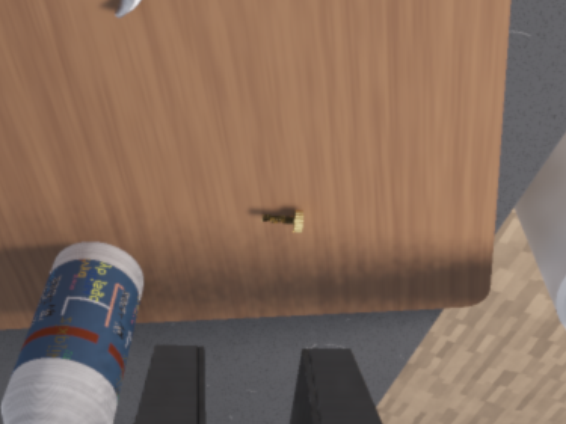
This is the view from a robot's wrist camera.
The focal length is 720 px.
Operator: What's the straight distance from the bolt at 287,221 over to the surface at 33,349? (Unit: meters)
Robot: ~0.149 meters
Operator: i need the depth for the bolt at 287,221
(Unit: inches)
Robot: ~15.6 inches
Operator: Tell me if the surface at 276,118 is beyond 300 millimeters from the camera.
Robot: yes
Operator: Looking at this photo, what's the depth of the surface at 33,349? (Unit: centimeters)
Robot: ~35.7 centimeters
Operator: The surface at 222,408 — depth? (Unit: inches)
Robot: ~20.2 inches
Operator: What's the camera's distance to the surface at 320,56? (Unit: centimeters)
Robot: ~34.3 centimeters
